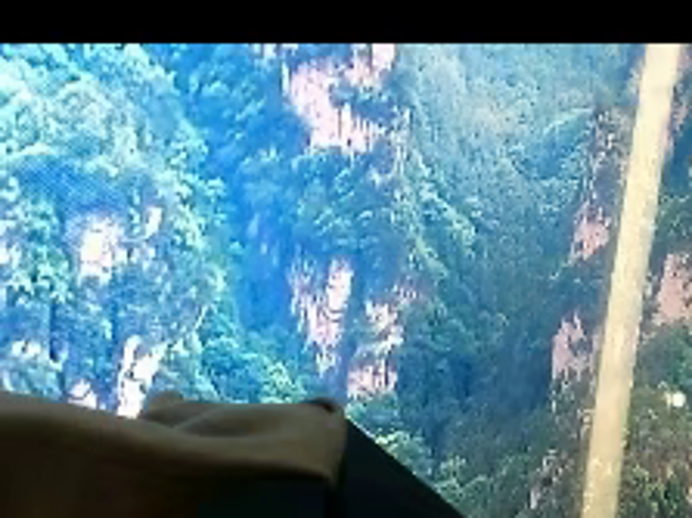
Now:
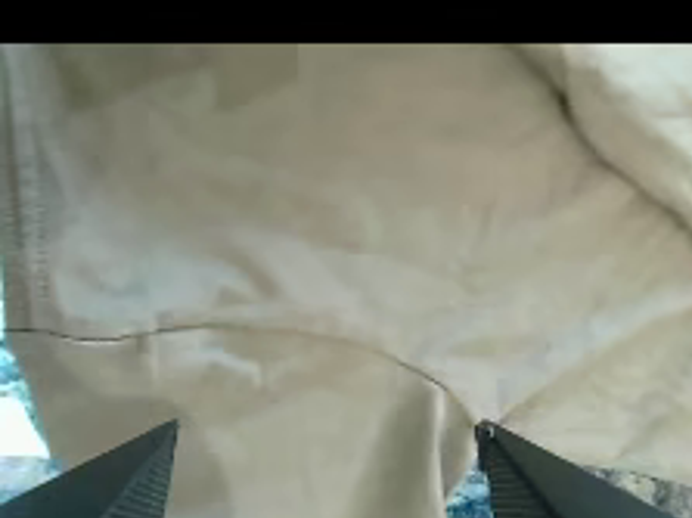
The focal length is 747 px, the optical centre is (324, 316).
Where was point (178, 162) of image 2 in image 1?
out of view
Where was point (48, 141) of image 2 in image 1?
out of view
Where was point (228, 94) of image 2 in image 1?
out of view
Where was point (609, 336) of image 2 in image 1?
out of view
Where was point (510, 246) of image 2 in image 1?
out of view
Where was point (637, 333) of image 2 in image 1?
out of view
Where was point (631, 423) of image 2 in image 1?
out of view
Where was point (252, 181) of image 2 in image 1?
out of view
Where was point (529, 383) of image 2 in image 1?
out of view
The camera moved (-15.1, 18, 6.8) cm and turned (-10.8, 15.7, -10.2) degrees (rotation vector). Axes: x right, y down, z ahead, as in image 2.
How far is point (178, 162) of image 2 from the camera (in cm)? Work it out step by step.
Same point in image 1: out of view, so can't triangulate
Estimated depth ≈ 24.4 cm
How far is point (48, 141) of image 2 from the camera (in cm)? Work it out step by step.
Same point in image 1: out of view, so can't triangulate
Estimated depth ≈ 21.8 cm
